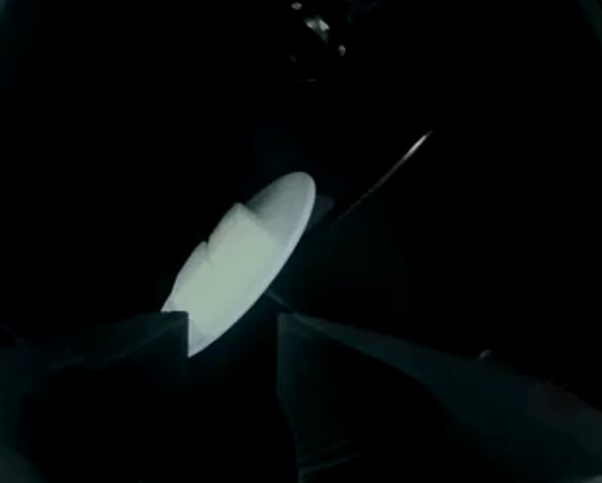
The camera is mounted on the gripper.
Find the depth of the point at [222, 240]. 16.9 cm
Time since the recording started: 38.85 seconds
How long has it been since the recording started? It has been 38.85 seconds since the recording started.
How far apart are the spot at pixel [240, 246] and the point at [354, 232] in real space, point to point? 27.2 cm
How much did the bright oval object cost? The photo doesn't show what it cost, so I can't tell.
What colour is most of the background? Black
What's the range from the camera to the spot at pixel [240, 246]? 16.6 cm
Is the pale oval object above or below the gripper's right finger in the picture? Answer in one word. Above
